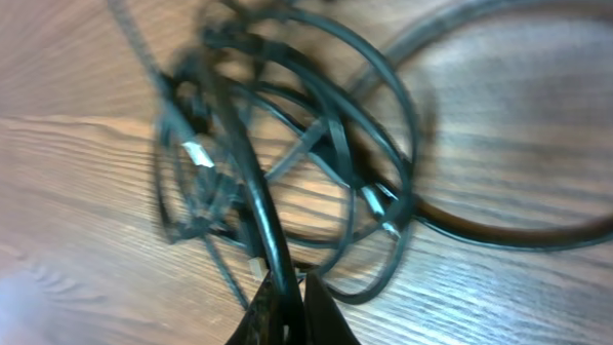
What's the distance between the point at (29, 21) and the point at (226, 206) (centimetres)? It's about 24cm.
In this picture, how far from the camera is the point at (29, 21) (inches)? 10in.
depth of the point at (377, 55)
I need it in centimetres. Depth: 13cm.
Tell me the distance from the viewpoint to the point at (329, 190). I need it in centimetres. 16cm from the camera.
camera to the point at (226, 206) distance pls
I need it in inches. The camera is 7in from the point at (226, 206).
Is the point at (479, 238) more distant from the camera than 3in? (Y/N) Y.
